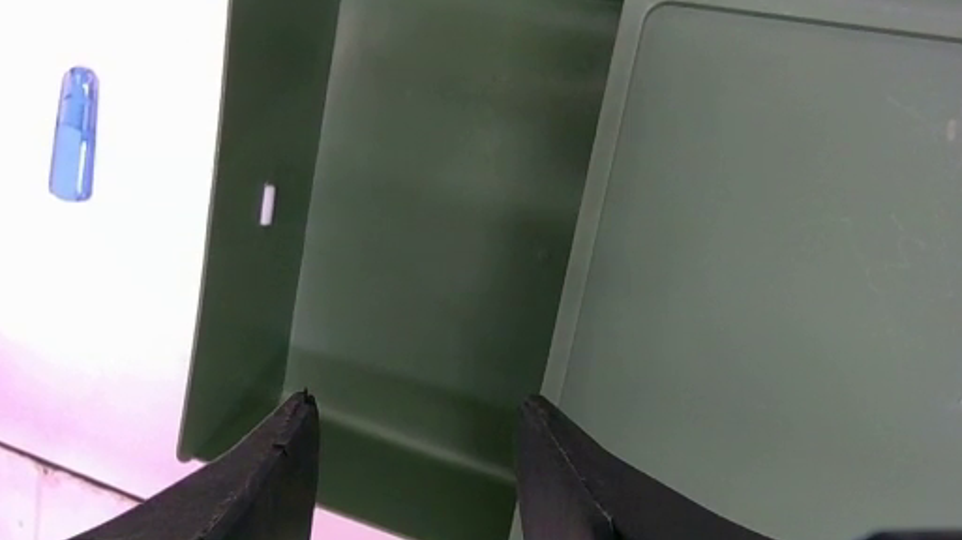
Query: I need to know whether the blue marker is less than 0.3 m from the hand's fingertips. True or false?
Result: false
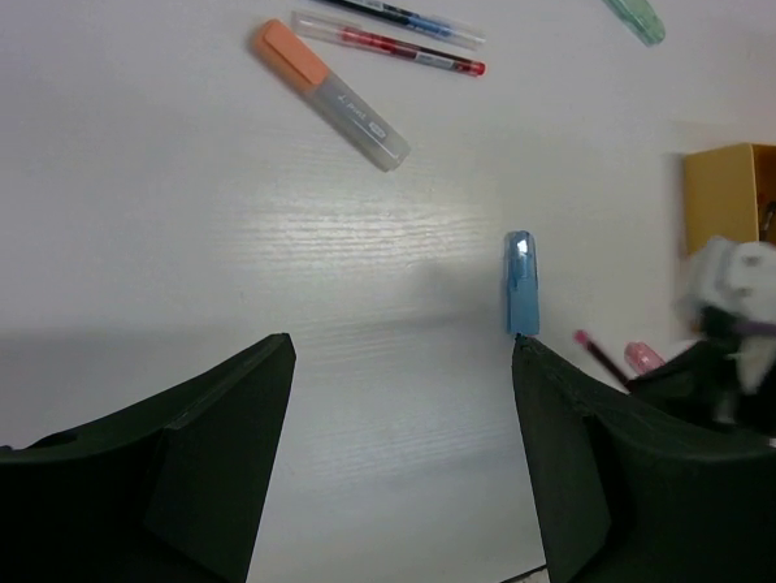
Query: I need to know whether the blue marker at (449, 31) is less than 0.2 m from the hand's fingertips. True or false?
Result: false
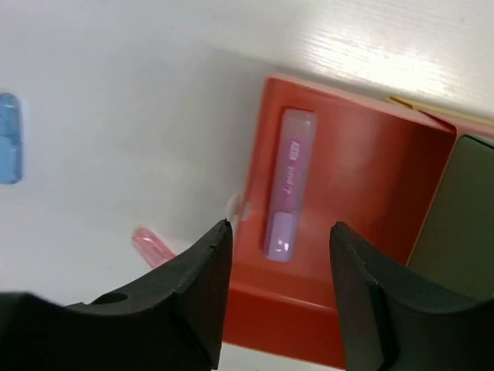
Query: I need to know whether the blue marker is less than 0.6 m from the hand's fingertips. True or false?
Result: true
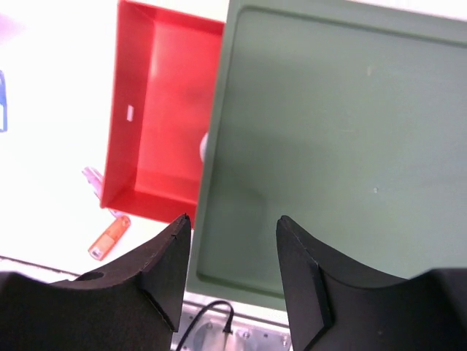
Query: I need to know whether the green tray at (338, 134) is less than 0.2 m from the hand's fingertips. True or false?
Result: true
